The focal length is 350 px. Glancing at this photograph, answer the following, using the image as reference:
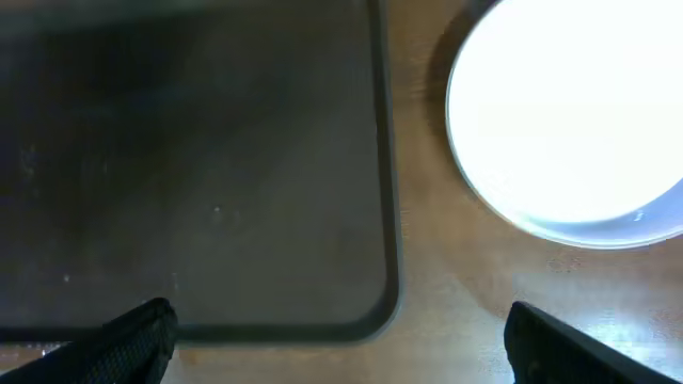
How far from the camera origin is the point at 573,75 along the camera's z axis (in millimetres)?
260

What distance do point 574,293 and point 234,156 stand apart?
28.3cm

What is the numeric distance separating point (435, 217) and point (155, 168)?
0.242 meters

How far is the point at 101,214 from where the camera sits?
12.09 inches

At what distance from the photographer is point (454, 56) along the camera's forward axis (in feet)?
0.903

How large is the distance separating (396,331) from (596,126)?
21.4 cm

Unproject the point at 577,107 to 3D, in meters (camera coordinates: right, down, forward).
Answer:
(0.180, -0.063, 0.258)

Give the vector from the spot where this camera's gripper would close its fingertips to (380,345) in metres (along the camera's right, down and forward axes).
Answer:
(0.033, 0.084, 0.170)

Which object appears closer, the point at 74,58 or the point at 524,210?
the point at 524,210

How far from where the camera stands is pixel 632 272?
9.64 inches

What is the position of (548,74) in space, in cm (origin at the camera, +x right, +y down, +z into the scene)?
(16.0, -8.9, 26.2)

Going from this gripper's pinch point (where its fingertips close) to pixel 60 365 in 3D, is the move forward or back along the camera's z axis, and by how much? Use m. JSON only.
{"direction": "back", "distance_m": 0.035}

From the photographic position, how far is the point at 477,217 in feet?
0.864

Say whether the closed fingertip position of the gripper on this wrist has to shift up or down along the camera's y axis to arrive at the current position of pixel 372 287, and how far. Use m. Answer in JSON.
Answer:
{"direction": "down", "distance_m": 0.040}

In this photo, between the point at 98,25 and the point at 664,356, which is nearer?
the point at 664,356

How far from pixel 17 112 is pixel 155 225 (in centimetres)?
18.4

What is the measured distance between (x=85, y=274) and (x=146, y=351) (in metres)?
0.288

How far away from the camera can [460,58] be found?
0.256m

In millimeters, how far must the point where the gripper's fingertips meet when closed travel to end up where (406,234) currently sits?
182

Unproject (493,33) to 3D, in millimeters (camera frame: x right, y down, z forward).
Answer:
(118, -119, 260)

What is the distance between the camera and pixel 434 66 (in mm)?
276

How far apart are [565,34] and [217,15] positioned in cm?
28.7

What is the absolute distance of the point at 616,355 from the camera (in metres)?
0.065

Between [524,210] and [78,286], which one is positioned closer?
[524,210]

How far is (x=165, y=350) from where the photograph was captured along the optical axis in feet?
0.300
